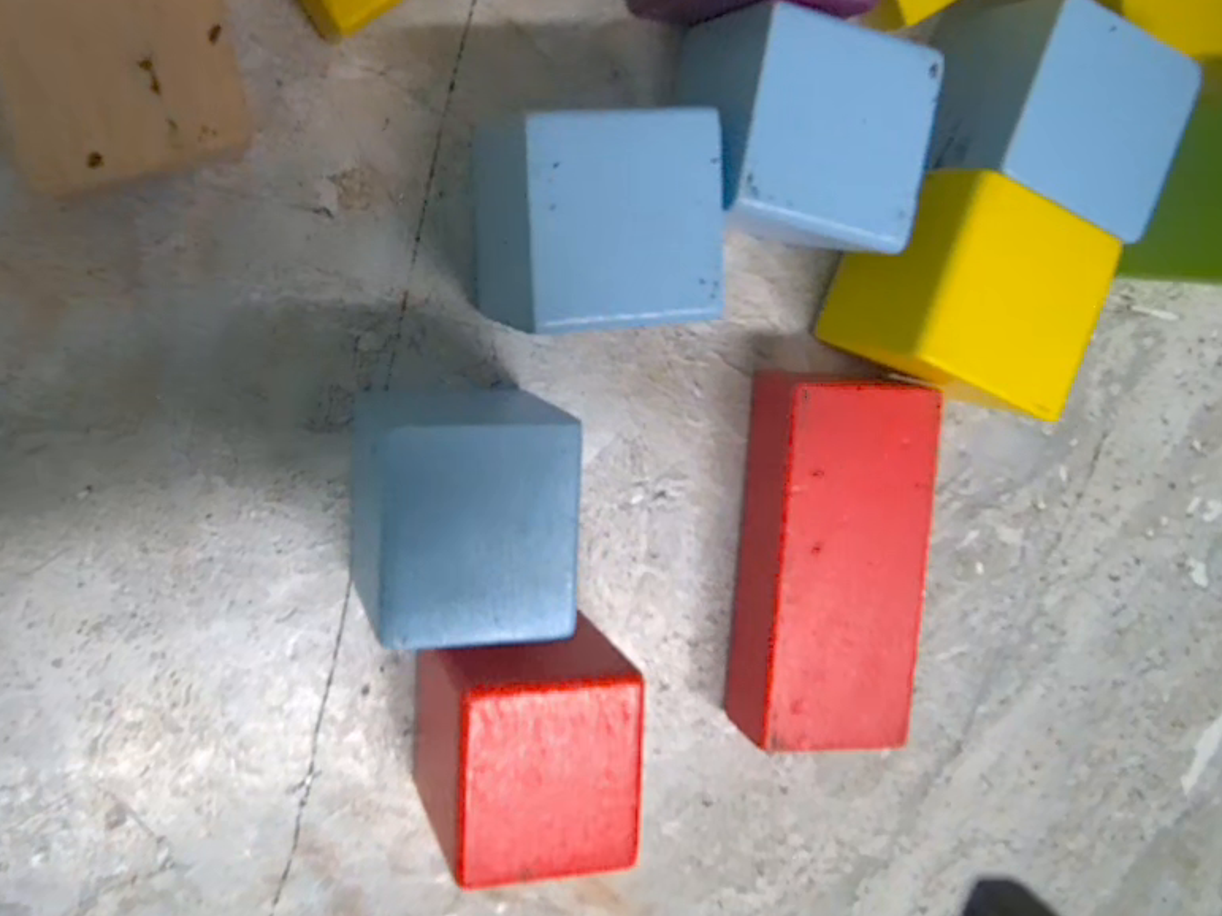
Input: Width of the brick at (840, 436) please.
[A] 32.2 centimeters [B] 3.2 centimeters [C] 15.0 centimeters [D] 7.0 centimeters
Output: [B]
Input: how long is the thing, the brick at (840, 436)
[A] 28.5 centimeters [B] 10.2 centimeters [C] 6.1 centimeters [D] 17.0 centimeters
Output: [C]
Input: Estimate the camera's range to the brick at (840, 436).
[A] 8.5 centimeters [B] 1.9 centimeters [C] 18.1 centimeters [D] 4.0 centimeters
Output: [C]
